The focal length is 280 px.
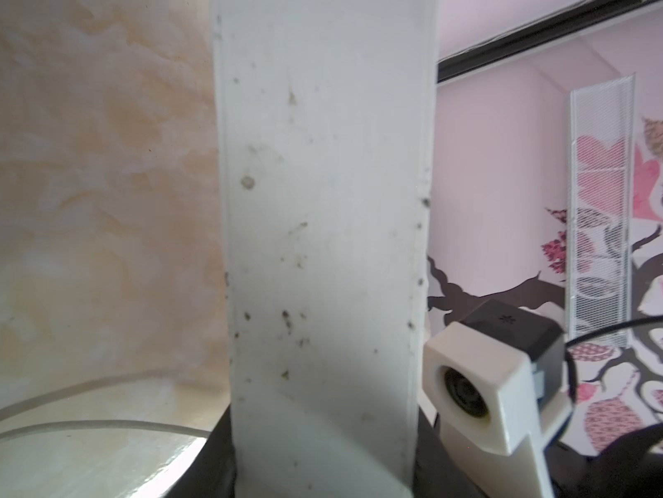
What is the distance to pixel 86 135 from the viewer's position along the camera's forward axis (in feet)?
0.440

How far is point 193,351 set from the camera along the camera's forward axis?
18.0 centimetres

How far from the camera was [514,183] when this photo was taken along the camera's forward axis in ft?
2.048

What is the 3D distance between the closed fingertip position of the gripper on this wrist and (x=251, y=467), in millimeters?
36

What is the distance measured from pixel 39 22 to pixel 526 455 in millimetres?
272

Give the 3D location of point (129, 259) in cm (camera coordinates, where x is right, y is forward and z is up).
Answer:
(-11.3, 14.9, -0.5)

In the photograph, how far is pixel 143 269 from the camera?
15.5 cm

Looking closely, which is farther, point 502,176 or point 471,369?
point 502,176

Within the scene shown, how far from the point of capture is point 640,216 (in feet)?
1.787

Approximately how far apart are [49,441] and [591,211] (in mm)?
800

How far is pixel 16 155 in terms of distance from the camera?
11.3 cm

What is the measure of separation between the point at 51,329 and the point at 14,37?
12.3cm

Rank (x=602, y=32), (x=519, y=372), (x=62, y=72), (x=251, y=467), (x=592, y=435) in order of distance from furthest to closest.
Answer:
1. (x=592, y=435)
2. (x=602, y=32)
3. (x=62, y=72)
4. (x=519, y=372)
5. (x=251, y=467)

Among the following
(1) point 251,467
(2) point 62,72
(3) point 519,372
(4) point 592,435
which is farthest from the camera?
(4) point 592,435

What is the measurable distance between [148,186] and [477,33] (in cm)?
70.4

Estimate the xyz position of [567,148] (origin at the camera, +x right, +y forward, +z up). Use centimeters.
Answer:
(47.0, 57.4, 18.9)

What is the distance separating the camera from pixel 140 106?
0.157 metres

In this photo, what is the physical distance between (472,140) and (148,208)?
0.681 meters

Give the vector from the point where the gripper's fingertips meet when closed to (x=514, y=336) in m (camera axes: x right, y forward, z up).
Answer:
(0.077, 0.018, 0.015)

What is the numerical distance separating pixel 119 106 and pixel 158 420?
16.9cm

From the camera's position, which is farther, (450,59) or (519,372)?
(450,59)

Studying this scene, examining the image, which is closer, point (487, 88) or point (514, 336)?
point (514, 336)

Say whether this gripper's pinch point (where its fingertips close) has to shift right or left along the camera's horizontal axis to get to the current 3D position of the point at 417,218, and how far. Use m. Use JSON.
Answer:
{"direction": "right", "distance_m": 0.021}

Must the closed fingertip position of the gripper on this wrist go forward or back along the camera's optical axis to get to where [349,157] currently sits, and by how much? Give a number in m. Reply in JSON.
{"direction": "back", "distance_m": 0.045}

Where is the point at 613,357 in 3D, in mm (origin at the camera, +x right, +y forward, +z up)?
(573, 604, -208)

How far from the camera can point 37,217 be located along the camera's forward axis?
0.118 metres

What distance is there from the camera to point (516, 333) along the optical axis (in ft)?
0.379
